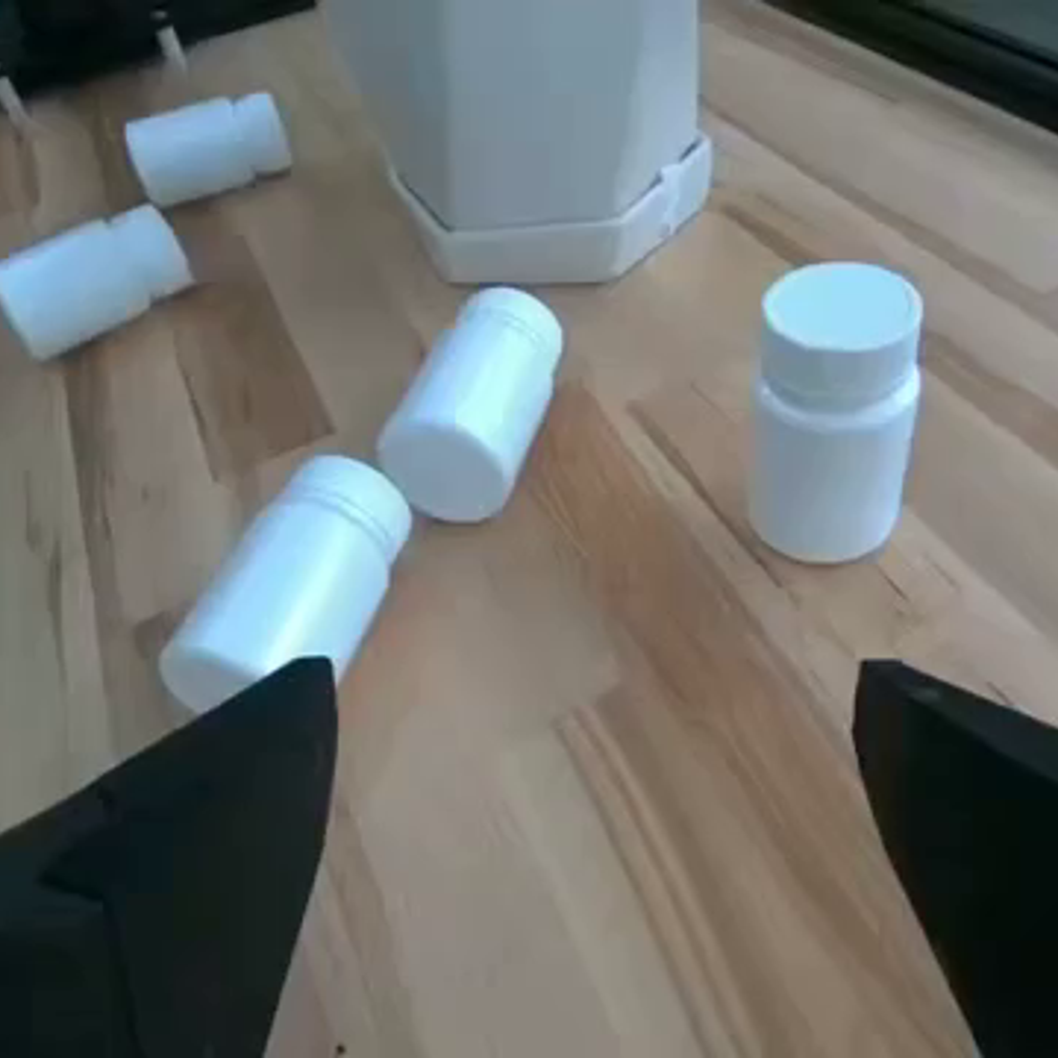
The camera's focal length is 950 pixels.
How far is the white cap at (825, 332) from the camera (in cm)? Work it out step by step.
Physical size ≈ 3.3 cm
Endpoints: (765, 332), (918, 332)
Apparent size = 918 - 765 = 153 px
Distance from the camera = focal length * physical size / apparent size = 950 * 3.3 / 153 = 20.5 cm
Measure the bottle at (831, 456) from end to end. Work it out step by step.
Physical size ≈ 7.7 cm
Endpoints: (823, 562), (847, 264)
Apparent size = sqrt((847 - 823)^2 + (562 - 264)^2) = 299 px
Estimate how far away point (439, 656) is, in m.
0.255
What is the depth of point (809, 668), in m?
0.237
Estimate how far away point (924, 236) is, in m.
0.354
